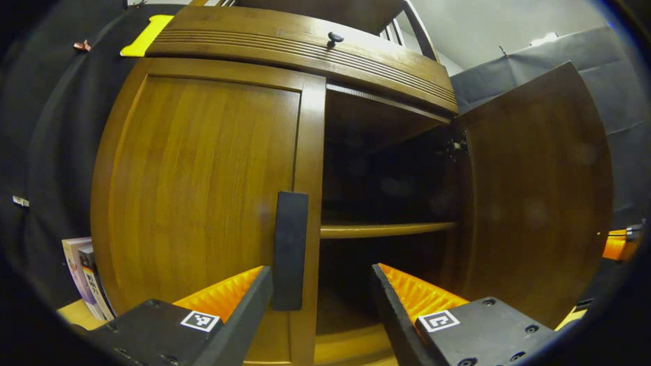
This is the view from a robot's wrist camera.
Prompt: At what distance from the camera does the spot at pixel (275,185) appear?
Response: Estimated at 24 centimetres.

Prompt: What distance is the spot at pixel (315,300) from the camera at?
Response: The depth is 24 centimetres.

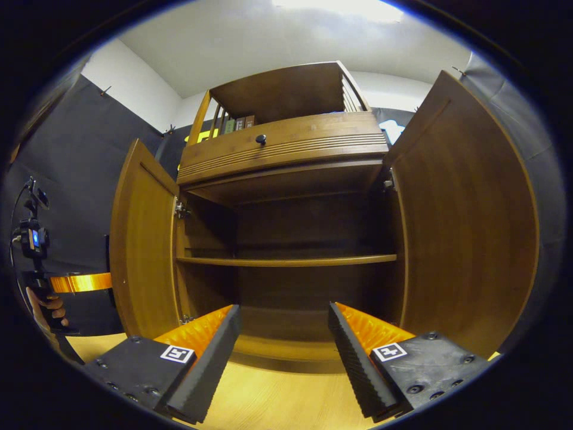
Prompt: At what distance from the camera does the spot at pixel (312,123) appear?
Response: Estimated at 42 centimetres.

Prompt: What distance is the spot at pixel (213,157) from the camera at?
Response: The depth is 48 centimetres.

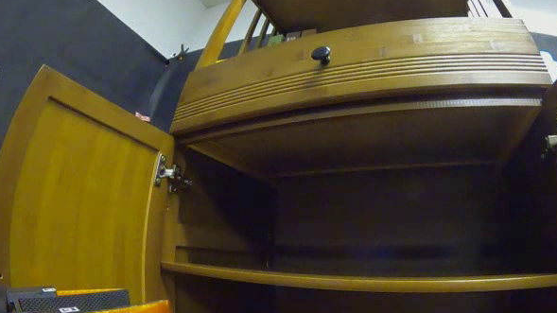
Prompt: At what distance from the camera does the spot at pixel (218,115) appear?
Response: Estimated at 46 centimetres.

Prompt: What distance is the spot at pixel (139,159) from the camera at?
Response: The depth is 43 centimetres.

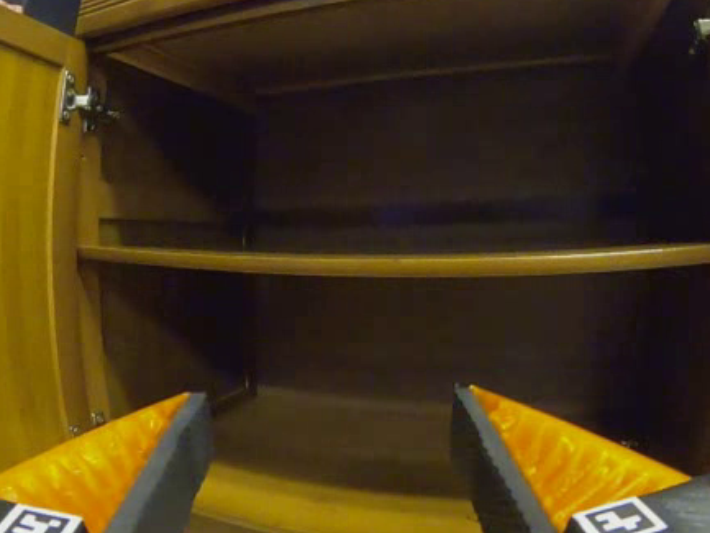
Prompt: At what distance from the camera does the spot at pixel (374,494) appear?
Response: Estimated at 51 centimetres.

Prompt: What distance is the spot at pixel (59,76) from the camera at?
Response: The depth is 40 centimetres.

